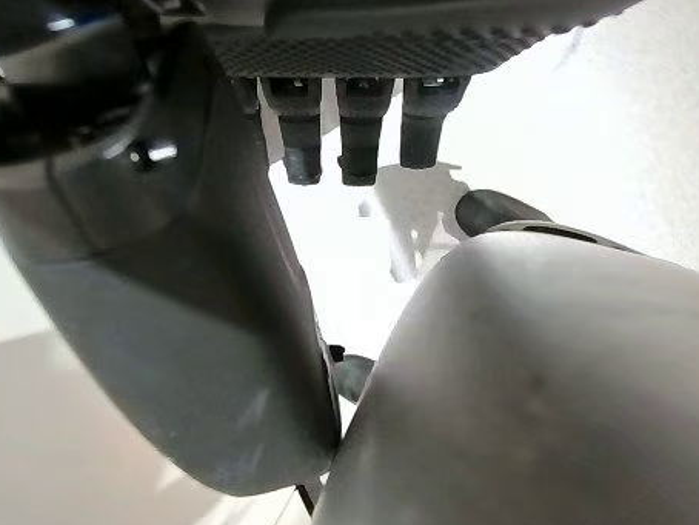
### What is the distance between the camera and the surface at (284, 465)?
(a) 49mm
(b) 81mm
b

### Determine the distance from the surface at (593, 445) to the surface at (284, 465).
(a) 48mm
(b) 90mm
a

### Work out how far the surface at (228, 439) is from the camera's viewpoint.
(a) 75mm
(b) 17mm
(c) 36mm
a

